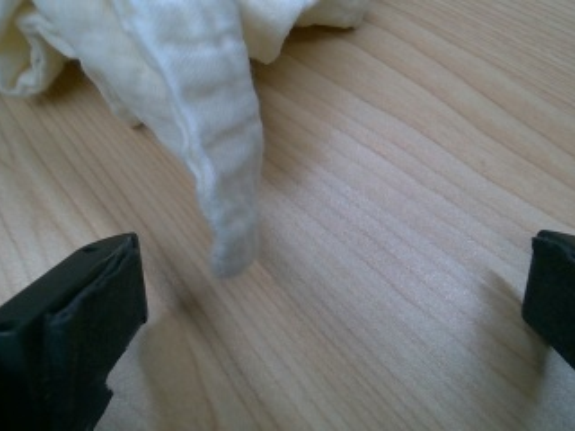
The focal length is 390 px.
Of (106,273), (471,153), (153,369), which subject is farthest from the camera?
(471,153)

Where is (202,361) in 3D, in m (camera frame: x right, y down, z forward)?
(-0.020, 0.035, 0.094)

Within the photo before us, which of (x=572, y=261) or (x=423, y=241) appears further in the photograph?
(x=423, y=241)

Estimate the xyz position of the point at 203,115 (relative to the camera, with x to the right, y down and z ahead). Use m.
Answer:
(-0.014, -0.017, 0.068)

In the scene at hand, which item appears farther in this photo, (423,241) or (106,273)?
(423,241)

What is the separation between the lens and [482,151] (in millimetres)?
117

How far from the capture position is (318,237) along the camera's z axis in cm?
10.7

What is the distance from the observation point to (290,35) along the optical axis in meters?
0.14

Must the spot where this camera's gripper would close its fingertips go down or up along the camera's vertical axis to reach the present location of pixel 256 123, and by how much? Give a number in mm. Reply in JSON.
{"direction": "up", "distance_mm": 24}

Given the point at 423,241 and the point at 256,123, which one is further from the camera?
the point at 423,241

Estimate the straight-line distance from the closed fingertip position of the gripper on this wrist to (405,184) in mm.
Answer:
27

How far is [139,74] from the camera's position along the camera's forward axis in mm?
80

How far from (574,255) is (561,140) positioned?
0.215 ft

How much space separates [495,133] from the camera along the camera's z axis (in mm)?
120

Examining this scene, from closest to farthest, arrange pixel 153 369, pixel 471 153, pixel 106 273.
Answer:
1. pixel 106 273
2. pixel 153 369
3. pixel 471 153

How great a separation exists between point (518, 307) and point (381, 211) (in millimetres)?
42

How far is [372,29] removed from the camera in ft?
0.47

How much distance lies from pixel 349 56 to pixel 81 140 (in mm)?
95

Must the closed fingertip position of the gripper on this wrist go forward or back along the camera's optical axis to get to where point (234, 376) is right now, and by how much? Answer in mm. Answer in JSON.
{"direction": "back", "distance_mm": 20}

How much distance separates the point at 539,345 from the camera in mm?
91

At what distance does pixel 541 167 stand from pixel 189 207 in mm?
104

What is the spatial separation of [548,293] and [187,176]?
96 mm

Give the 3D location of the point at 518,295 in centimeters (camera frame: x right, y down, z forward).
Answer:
(5.8, 2.0, 9.7)

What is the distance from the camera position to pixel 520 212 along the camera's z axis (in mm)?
107

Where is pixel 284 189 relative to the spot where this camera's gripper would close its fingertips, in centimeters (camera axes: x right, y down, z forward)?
(-1.3, -1.4, 0.2)

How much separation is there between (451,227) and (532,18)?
9.7 centimetres

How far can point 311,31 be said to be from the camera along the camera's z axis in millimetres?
145
